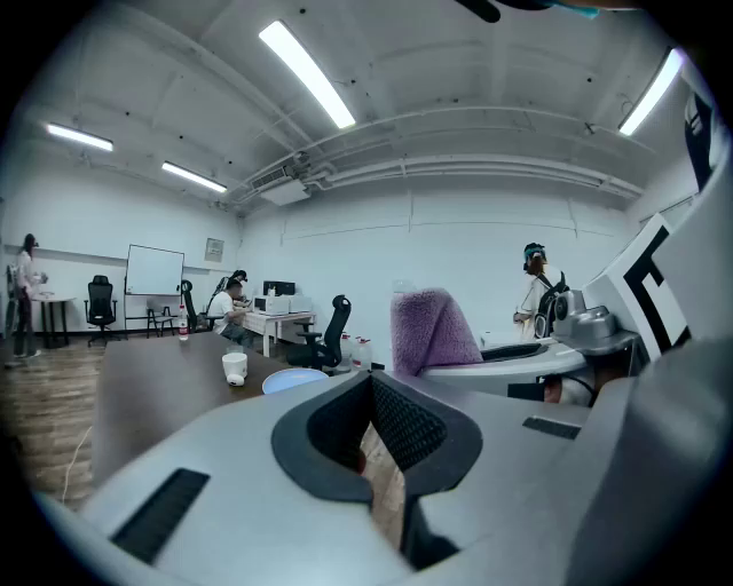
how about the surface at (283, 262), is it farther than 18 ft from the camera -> No
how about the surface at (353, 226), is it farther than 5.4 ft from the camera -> Yes
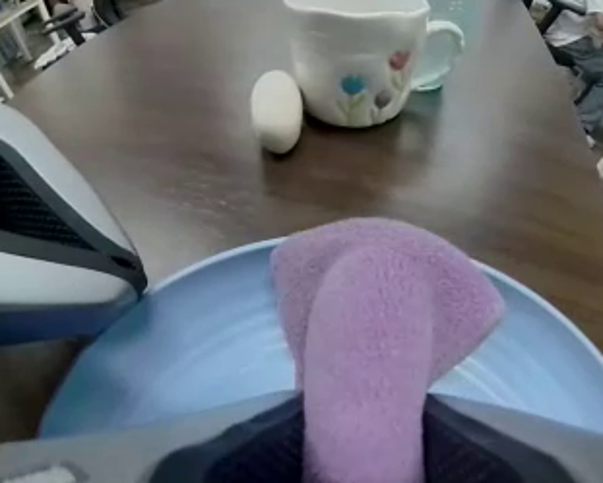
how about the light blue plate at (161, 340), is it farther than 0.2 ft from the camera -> Yes
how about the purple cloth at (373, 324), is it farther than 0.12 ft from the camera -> Yes
